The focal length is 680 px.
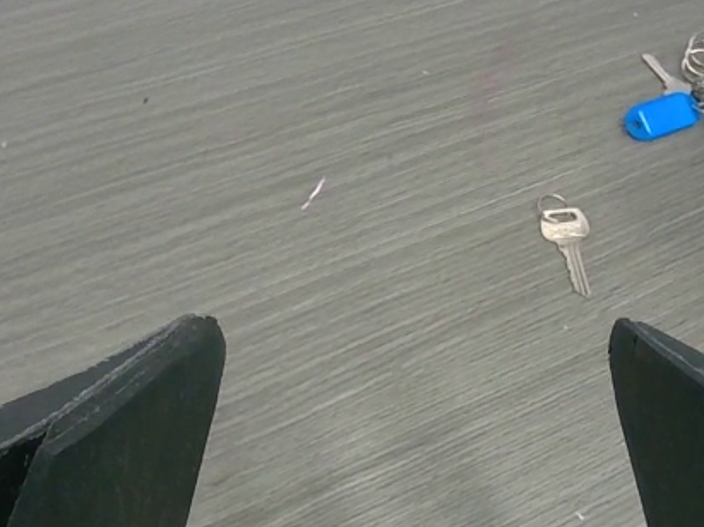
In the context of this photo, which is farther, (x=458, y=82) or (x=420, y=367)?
(x=458, y=82)

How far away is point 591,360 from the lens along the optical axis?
0.967ft

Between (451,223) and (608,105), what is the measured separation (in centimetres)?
13.0

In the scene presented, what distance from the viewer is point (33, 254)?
1.133 ft

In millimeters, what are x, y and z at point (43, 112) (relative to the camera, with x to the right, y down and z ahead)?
(-172, -86, 398)

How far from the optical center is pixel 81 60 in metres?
0.42

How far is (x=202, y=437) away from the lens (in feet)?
0.47

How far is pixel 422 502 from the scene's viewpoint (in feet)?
0.88

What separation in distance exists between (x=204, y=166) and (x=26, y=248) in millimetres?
94

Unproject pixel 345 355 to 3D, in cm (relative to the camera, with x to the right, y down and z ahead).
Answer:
(-0.2, 4.1, 30.5)

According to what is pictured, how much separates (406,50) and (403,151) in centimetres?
8.3

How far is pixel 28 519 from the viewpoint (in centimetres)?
8.2

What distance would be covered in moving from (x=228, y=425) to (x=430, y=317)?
100 mm

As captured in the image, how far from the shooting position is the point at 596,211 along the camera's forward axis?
34.0 cm

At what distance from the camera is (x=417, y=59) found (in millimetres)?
408

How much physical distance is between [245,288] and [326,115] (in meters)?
0.12

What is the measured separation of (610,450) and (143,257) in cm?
23.4

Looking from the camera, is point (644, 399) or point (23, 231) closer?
point (644, 399)

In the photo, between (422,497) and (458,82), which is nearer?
(422,497)

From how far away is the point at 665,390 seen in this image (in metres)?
0.11

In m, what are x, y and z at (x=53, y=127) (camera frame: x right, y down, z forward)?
(-0.164, -0.076, 0.391)

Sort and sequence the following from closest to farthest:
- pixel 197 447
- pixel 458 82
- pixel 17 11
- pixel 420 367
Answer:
1. pixel 197 447
2. pixel 420 367
3. pixel 458 82
4. pixel 17 11

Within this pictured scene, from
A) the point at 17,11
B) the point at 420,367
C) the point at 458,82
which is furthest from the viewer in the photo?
the point at 17,11
